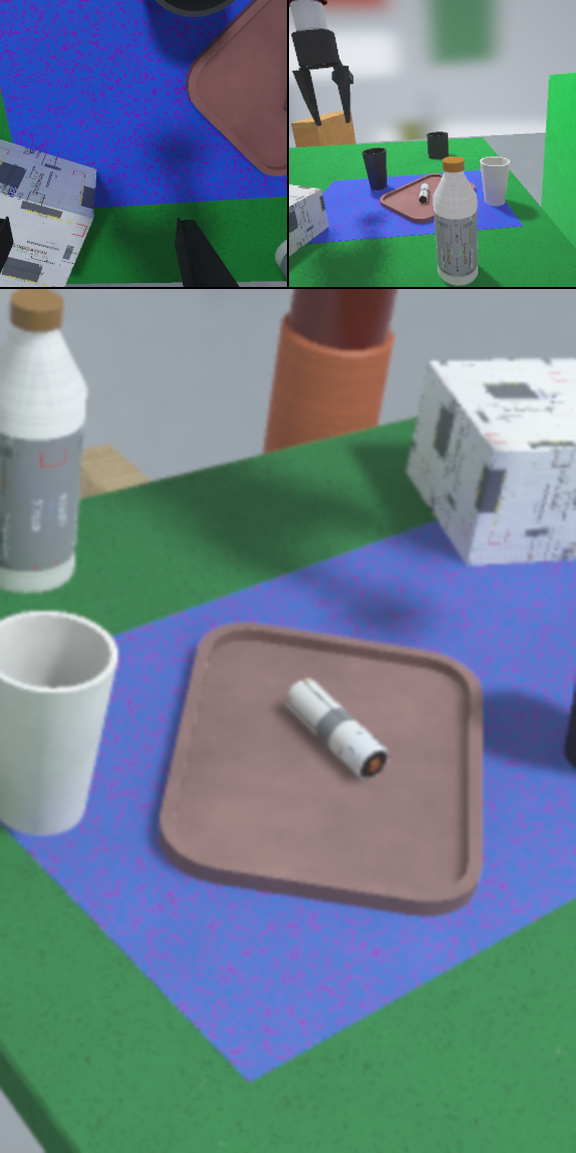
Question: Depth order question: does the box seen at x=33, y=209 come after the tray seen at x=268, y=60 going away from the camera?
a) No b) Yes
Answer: a)

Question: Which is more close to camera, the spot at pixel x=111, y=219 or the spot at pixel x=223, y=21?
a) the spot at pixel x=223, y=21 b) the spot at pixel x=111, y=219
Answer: a)

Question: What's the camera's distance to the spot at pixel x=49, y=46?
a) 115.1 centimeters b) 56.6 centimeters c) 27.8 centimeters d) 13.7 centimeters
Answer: c)

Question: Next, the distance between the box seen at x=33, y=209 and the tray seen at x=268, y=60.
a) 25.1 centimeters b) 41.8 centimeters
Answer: a)

